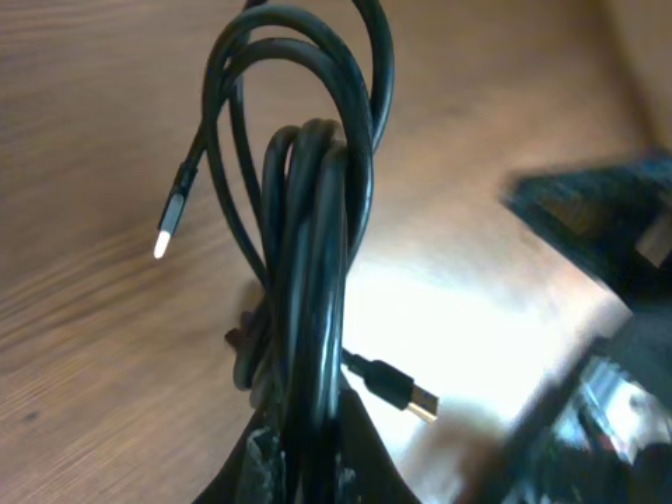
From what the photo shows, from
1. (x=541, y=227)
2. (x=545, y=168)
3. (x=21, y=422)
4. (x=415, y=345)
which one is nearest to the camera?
(x=541, y=227)

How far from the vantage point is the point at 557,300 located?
536mm

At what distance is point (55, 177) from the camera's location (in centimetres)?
26.7

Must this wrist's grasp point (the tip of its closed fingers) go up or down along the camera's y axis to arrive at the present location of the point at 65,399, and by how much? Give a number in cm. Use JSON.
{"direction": "down", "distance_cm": 5.2}

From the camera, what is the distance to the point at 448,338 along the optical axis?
43.2 cm

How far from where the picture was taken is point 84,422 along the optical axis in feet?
0.855

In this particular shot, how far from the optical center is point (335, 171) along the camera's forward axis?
3.76 inches

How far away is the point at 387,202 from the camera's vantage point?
408mm

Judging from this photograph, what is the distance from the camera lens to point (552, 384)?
51.3 cm

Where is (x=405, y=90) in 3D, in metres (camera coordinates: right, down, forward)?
(0.066, -0.155, 0.438)

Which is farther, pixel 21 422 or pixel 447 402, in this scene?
pixel 447 402

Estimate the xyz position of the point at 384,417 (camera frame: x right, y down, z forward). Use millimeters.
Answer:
(40, 139, 381)

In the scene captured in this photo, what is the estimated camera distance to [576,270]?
56.3 cm

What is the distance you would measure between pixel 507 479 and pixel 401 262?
0.781 ft

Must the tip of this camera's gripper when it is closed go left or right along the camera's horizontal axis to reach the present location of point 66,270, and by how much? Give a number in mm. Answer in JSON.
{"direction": "left", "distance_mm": 157}

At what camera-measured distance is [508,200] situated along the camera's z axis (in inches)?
8.27

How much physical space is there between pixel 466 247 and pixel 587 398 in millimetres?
217

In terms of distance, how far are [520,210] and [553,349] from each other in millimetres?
374

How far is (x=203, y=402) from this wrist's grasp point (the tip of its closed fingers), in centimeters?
23.1

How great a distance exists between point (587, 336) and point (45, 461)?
56.5 cm

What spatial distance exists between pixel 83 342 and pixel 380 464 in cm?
25.7

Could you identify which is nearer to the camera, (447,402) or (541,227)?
(541,227)

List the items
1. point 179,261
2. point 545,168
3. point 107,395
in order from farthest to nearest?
point 545,168 > point 179,261 > point 107,395

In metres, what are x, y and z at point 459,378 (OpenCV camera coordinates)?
(0.117, 0.120, 0.435)

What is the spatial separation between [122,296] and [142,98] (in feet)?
0.435

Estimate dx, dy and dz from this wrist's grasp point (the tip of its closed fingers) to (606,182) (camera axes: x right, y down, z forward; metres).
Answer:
(0.125, -0.065, 0.110)
